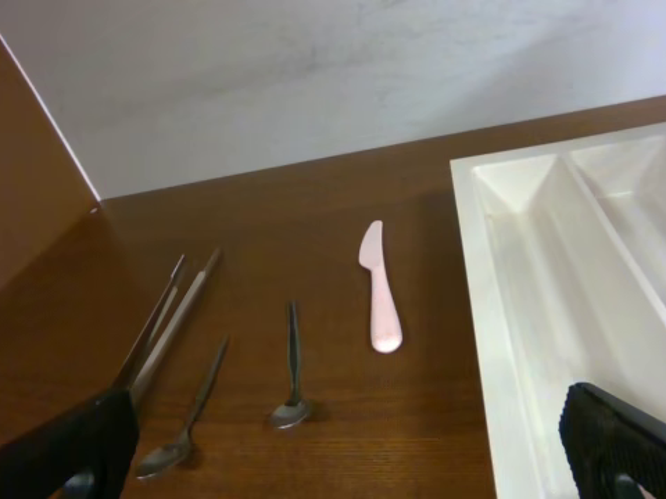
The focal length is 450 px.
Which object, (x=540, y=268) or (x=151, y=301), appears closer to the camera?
(x=540, y=268)

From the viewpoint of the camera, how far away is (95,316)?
1.475 ft

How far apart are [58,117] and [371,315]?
567 mm

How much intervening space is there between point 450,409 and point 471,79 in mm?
412

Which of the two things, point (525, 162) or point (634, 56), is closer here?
point (525, 162)

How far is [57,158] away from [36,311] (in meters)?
0.267

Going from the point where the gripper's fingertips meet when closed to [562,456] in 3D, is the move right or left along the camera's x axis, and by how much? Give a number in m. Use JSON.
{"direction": "right", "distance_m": 0.113}

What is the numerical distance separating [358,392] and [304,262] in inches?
6.43

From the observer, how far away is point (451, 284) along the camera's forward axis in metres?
0.344

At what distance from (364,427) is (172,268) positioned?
0.302 meters

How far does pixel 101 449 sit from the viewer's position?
85 mm

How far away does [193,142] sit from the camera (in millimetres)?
630

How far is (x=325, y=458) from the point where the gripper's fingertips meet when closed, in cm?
18.5

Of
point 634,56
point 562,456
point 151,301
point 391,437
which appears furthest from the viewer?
point 634,56

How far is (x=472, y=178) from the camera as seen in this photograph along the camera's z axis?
0.366m

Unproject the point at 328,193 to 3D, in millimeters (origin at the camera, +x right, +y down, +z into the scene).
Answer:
(-5, -65, 527)

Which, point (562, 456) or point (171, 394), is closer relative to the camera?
point (562, 456)

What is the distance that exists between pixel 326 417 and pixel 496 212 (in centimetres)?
23.4

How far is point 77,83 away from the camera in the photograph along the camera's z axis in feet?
2.016

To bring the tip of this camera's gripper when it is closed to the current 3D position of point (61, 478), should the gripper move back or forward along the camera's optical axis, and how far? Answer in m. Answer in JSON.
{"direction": "back", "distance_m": 0.021}

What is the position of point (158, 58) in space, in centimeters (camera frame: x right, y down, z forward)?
(-21.8, -24.0, 57.3)

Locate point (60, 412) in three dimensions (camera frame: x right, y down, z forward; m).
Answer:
(-0.209, 0.126, 0.353)

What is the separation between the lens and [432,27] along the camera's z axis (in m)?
0.504

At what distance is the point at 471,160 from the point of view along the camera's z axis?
392 millimetres

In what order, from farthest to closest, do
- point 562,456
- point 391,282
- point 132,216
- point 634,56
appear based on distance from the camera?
point 132,216, point 634,56, point 391,282, point 562,456

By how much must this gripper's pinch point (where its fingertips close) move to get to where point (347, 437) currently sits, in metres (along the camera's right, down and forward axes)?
(0.006, 0.077, 0.170)

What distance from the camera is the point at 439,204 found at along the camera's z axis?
442mm
